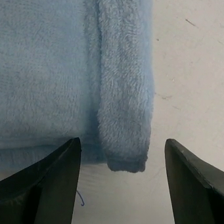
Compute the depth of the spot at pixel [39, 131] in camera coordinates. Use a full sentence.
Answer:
The distance from the camera to the spot at pixel [39, 131] is 14.3 cm.
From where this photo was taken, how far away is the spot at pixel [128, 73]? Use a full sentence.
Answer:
Judging by eye, the spot at pixel [128, 73] is 13.6 cm from the camera.
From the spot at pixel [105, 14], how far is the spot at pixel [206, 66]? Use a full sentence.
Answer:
Between the spot at pixel [105, 14] and the spot at pixel [206, 66], the distance is 10.0 cm.
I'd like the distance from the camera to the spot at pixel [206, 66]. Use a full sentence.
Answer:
From the lens, the spot at pixel [206, 66] is about 20.1 cm away.
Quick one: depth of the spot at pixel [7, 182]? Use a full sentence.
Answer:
The distance from the camera to the spot at pixel [7, 182] comes out to 8.6 cm.
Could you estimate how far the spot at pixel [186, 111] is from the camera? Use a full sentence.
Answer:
The range from the camera to the spot at pixel [186, 111] is 19.9 cm.
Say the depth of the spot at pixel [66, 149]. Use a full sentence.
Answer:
Judging by eye, the spot at pixel [66, 149] is 12.4 cm from the camera.
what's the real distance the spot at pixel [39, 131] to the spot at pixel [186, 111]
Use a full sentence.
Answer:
A string stretched from the spot at pixel [39, 131] to the spot at pixel [186, 111] would measure 11.4 cm.
